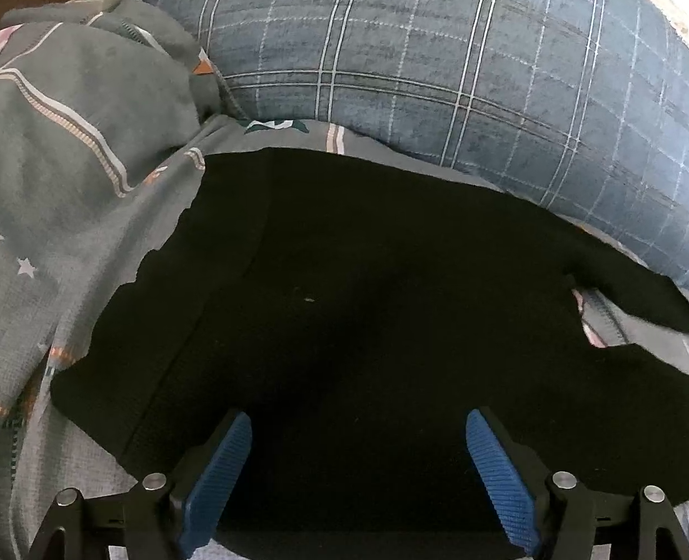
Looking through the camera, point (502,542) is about 10.1 cm away.
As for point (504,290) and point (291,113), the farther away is point (291,113).
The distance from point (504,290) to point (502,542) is 15.6 cm.
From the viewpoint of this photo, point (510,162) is 38.1 cm away.
